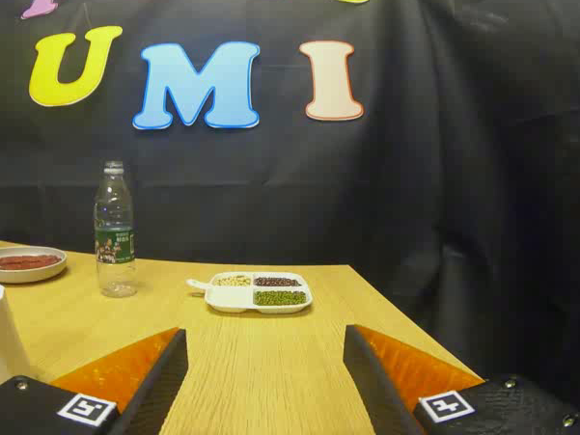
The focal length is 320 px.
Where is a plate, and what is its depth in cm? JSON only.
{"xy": [229, 298], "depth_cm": 41.5}
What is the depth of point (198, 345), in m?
0.296
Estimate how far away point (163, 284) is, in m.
0.498
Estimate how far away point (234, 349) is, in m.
0.293
